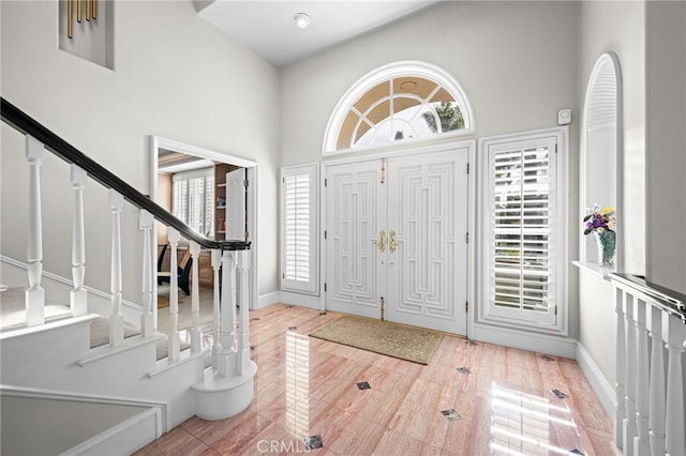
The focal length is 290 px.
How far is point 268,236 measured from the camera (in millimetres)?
4281

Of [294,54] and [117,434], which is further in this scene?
[294,54]

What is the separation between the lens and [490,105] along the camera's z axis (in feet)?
9.71

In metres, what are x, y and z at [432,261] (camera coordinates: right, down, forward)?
(1.00, 0.38, 3.26)

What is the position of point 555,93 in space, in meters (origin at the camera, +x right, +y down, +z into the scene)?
(1.95, -1.23, 2.66)

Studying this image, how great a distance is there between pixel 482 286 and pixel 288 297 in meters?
2.65

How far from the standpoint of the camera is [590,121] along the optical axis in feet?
7.64

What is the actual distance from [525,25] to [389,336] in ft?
11.1

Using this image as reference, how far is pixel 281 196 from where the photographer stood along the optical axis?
4.39 metres

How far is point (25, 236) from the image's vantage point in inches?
86.0

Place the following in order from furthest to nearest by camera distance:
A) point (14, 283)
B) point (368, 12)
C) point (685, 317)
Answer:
point (368, 12), point (14, 283), point (685, 317)

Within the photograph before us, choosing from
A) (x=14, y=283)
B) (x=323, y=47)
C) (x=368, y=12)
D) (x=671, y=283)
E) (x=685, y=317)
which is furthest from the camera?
(x=323, y=47)

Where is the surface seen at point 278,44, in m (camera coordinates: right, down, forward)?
(-0.87, -2.45, 3.89)

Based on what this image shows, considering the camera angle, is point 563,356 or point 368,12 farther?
point 368,12

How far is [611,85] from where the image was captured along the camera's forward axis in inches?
82.0

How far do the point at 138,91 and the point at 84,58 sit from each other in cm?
44

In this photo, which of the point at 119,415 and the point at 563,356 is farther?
the point at 563,356

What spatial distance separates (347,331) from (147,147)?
2818mm

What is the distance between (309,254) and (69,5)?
11.1 feet

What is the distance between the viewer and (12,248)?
208 centimetres

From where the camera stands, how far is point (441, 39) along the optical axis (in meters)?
3.23

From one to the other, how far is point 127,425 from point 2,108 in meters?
1.53

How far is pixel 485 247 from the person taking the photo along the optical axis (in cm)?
294
